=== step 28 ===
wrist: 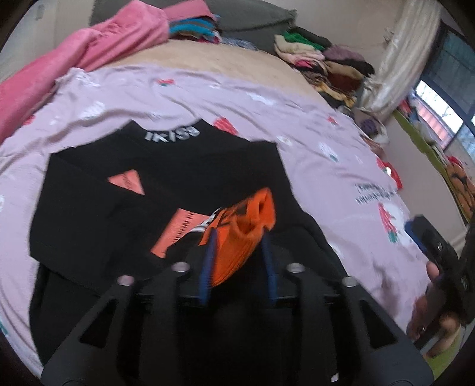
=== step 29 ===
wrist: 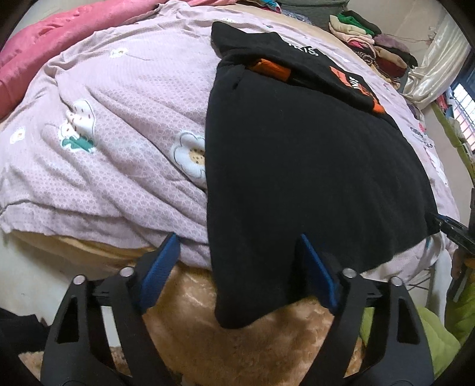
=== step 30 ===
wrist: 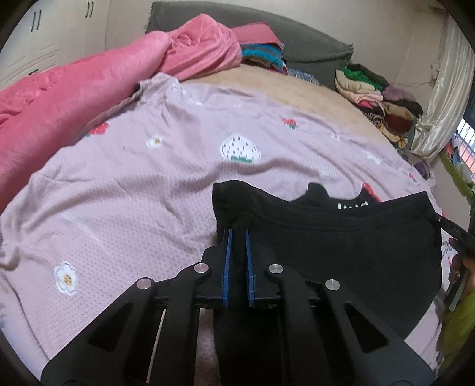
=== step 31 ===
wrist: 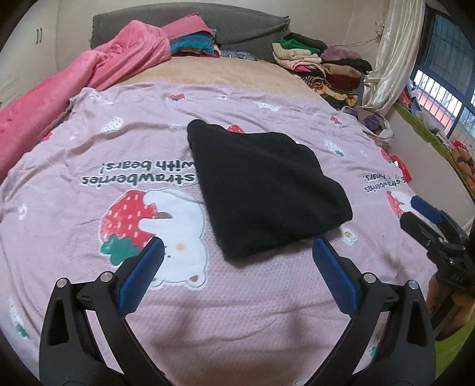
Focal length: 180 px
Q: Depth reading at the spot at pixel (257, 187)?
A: 212 mm.
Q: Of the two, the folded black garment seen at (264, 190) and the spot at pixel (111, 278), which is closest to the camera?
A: The spot at pixel (111, 278).
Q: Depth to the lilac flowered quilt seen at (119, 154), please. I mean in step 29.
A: 108 mm.
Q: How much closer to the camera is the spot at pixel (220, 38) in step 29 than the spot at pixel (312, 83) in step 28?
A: 1092 mm.
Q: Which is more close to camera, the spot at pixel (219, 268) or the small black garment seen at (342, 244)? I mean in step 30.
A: The spot at pixel (219, 268).
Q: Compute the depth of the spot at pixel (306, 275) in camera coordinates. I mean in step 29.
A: 92 mm.
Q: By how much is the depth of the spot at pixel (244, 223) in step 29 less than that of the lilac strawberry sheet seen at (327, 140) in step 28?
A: 380 mm.
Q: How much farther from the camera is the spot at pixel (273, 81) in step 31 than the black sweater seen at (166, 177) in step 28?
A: 689 mm.
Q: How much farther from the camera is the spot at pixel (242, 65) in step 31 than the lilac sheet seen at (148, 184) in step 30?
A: 963 mm.
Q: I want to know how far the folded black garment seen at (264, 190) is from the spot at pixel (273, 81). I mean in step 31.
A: 966 mm.
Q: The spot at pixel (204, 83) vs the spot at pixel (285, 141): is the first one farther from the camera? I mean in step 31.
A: Yes.
